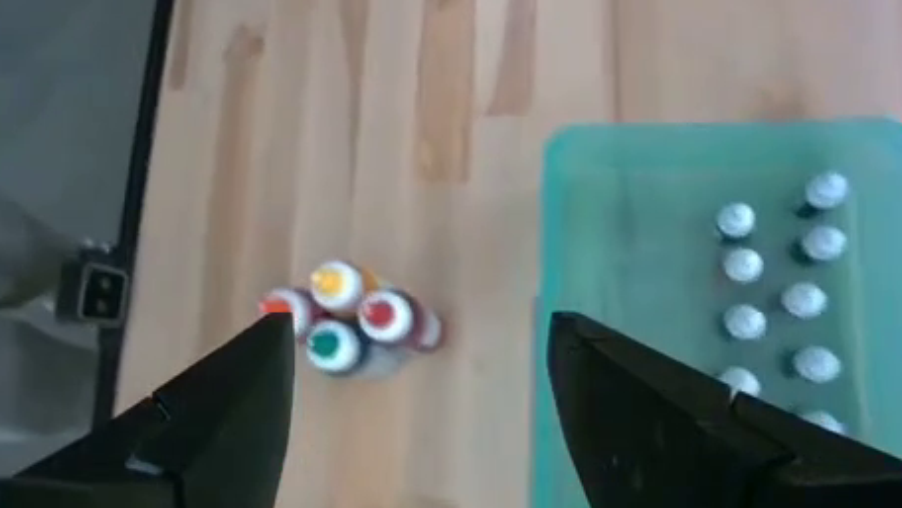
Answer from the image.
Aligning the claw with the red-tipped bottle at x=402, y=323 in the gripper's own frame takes 0.5 cm right and 11.4 cm down.
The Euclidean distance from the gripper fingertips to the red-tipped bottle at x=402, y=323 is 24.8 cm.
